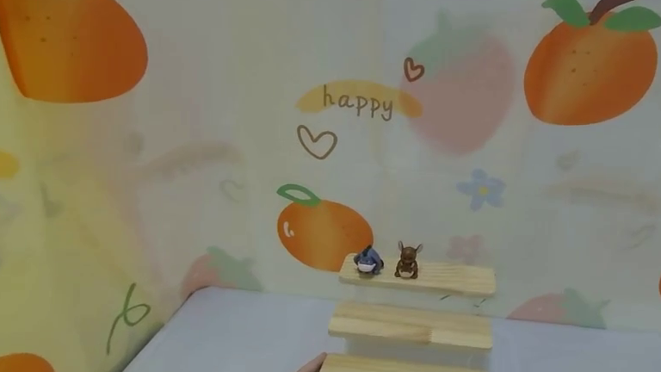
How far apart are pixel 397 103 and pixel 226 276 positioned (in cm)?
49.2

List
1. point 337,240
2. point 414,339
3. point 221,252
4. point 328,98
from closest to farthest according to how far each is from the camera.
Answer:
1. point 414,339
2. point 328,98
3. point 337,240
4. point 221,252

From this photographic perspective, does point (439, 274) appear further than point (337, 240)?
No

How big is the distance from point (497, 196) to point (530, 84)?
0.582ft

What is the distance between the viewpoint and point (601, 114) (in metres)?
0.46

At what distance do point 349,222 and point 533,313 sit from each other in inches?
14.60

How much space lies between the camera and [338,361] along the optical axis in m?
0.51

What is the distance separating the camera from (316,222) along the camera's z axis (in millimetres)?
671

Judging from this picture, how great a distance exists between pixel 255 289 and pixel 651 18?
0.75 meters

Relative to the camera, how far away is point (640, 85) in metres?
0.43

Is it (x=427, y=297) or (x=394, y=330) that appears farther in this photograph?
(x=427, y=297)

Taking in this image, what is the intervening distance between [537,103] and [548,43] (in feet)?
0.25

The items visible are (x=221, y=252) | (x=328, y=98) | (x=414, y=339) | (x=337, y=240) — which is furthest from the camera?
(x=221, y=252)

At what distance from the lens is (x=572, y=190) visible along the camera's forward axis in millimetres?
523

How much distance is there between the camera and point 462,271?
512 mm

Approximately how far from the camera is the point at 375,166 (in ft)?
1.91

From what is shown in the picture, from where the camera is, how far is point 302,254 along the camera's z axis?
2.352ft

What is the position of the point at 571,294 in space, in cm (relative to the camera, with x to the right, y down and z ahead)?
(39.5, 20.0, 62.0)

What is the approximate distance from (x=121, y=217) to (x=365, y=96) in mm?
373

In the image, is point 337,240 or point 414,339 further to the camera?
point 337,240

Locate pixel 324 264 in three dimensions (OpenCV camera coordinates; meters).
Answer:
(-0.010, 0.145, 0.709)

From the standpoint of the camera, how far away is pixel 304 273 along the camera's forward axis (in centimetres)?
73.9

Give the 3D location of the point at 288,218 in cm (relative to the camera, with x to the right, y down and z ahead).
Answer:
(-6.5, 5.7, 68.8)
